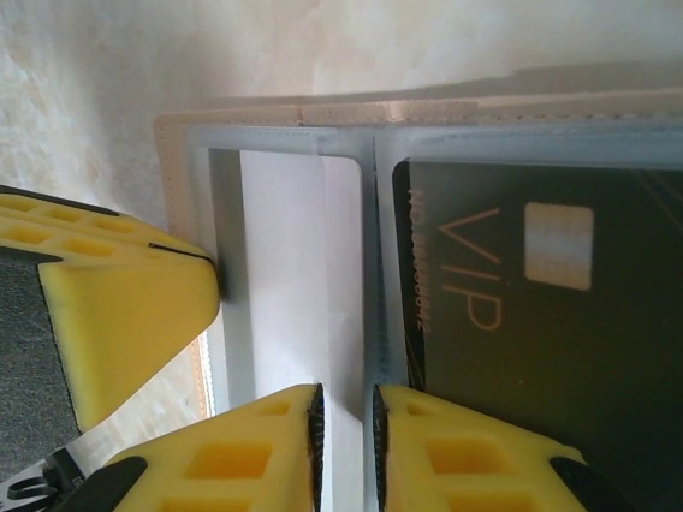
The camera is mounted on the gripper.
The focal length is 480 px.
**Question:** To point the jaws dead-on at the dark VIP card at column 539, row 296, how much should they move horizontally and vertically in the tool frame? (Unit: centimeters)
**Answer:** 3cm to the right and 4cm up

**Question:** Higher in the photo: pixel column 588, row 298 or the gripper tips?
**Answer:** pixel column 588, row 298

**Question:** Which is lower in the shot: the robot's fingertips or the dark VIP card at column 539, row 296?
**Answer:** the robot's fingertips

